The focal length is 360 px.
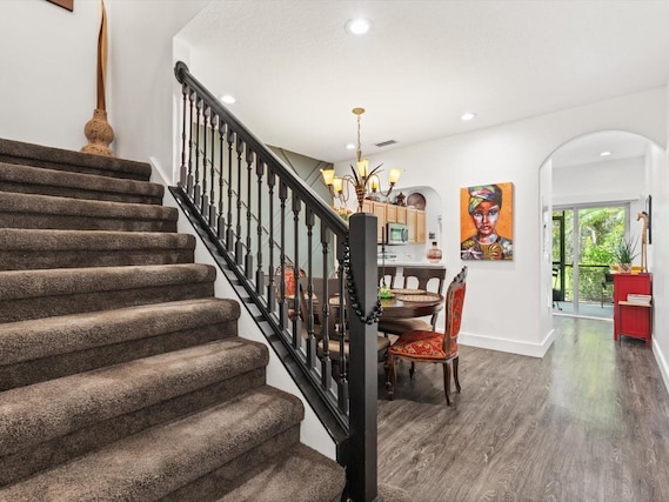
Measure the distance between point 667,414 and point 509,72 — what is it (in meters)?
3.00

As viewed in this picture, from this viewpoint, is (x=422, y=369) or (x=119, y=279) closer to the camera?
(x=119, y=279)

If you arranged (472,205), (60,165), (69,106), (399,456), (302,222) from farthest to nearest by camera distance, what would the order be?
1. (302,222)
2. (472,205)
3. (69,106)
4. (60,165)
5. (399,456)

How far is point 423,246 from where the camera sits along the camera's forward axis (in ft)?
21.3

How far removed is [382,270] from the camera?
4.24m

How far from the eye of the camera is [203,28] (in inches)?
106

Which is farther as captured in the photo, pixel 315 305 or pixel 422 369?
pixel 422 369

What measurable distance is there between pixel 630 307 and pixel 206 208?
547cm

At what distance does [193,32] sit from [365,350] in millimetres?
2713

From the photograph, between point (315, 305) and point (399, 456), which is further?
point (315, 305)

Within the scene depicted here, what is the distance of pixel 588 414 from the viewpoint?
2.57 meters

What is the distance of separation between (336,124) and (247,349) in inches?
138

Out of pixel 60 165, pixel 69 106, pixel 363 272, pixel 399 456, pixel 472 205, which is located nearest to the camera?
pixel 363 272

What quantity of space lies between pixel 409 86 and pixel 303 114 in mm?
1345

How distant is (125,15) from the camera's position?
131 inches

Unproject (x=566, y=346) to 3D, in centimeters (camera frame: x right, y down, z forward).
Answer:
(301, 123, 450)

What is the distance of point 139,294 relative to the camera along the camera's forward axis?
5.99 feet

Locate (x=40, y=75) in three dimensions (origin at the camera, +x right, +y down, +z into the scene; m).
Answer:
(-2.53, -1.52, 3.17)

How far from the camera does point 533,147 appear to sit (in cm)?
411

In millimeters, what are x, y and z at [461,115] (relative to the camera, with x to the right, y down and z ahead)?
(1497, -1587, 4116)

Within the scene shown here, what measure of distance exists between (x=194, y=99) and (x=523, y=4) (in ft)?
7.74

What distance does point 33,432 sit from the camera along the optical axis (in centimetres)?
106

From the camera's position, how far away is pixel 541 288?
411 cm
